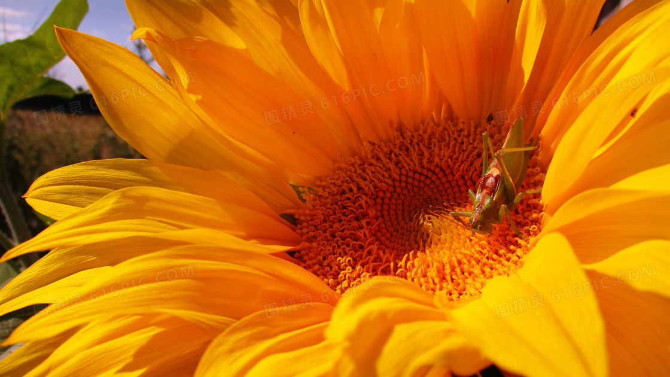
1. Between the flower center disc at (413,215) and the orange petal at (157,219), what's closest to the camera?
orange petal
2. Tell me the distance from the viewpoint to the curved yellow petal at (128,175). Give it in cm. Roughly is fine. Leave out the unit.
15
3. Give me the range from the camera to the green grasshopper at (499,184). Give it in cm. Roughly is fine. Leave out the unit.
15
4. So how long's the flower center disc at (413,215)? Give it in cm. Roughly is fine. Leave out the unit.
7
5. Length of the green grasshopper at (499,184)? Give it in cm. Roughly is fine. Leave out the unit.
3
